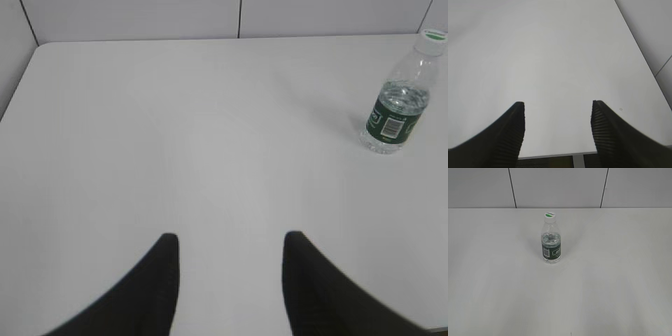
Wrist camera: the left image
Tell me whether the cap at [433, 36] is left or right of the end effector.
right

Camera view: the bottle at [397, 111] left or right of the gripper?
right

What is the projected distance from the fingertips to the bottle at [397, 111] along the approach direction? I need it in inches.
14.0 in

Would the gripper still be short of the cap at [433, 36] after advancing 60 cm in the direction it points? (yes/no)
no

